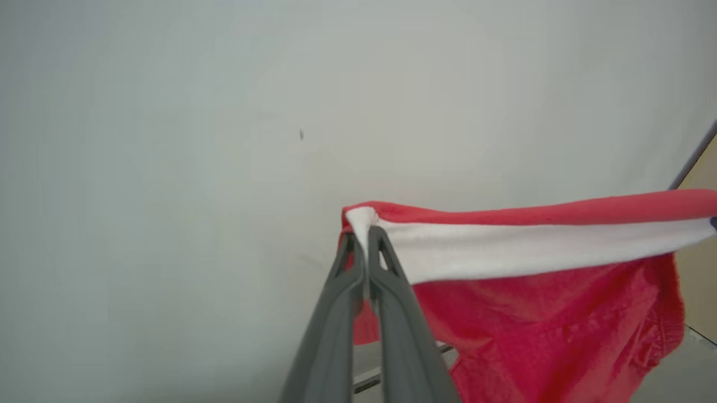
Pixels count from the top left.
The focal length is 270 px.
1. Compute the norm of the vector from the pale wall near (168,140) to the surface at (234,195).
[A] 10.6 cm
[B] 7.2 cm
[B] 7.2 cm
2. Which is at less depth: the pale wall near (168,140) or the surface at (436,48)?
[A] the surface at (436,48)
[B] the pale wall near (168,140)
[B] the pale wall near (168,140)
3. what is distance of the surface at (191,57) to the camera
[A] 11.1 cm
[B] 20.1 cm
[B] 20.1 cm
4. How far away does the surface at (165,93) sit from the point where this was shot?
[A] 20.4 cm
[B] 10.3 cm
[A] 20.4 cm
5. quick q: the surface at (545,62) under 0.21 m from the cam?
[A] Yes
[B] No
[B] No
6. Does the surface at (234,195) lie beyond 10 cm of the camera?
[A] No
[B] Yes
[B] Yes
